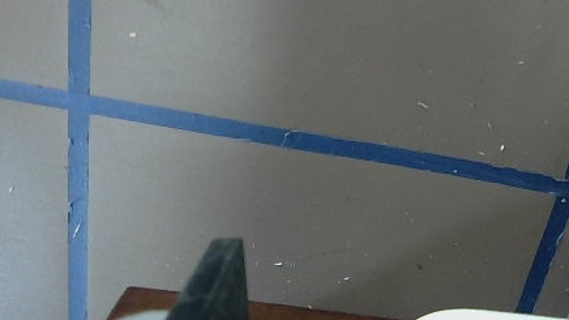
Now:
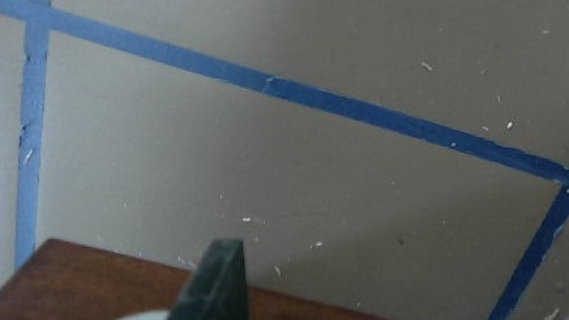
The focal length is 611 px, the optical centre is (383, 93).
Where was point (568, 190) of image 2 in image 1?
[562, 199]
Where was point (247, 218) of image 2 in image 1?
[278, 263]
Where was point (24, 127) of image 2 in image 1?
[71, 204]
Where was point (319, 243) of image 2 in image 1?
[346, 277]
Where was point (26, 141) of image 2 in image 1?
[74, 217]
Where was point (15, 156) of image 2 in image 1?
[64, 231]
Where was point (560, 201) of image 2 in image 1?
[557, 211]
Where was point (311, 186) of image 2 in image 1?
[333, 225]
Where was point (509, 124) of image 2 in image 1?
[502, 147]
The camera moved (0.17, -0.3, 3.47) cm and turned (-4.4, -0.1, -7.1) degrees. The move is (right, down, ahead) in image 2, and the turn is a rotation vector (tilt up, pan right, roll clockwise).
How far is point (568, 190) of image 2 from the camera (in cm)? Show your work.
Same point in image 1: (562, 199)
Lens distortion: small
Without the rotation = (562, 199) rotated by (4.4, 0.1, 7.1) degrees = (550, 172)
Parallax in x = 550 - 568 = -18 px
Pixels from centre = 550 - 383 = 167 px
Depth = (focal length * move right - pixels from centre * move ahead) / parallax = (611 * 0.17 - 167 * 3.47) / (-18) = (103.87 - 579.49) / (-18) = -475.62 / (-18) = 26.4 cm
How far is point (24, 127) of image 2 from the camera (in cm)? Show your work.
Same point in image 1: (71, 204)
Lens distortion: small
Without the rotation = (71, 204) rotated by (4.4, 0.1, 7.1) degrees = (67, 117)
Parallax in x = 67 - 24 = 43 px
Pixels from centre = 67 - 383 = -316 px
Depth = (focal length * move right - pixels from centre * move ahead) / parallax = (611 * 0.17 - (-316) * 3.47) / 43 = (103.87 - (-1096.52)) / 43 = 1200.39 / 43 = 27.9 cm
